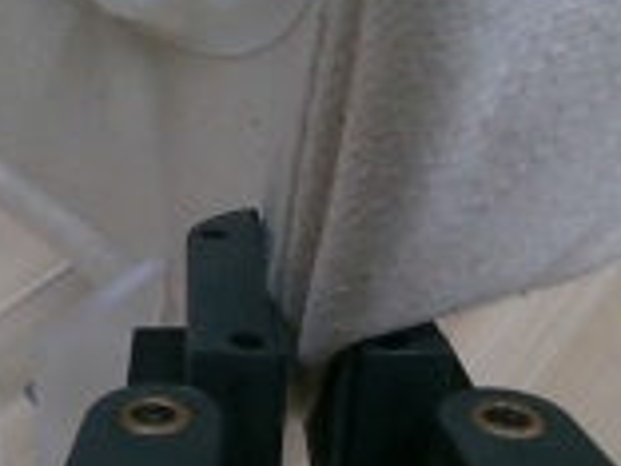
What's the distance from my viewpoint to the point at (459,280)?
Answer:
9.2 centimeters
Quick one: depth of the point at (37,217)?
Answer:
18.7 centimeters
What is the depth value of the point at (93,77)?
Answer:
18.0 centimeters
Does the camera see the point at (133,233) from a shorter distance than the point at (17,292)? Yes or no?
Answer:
yes
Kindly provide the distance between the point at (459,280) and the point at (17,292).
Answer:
17.4 centimeters
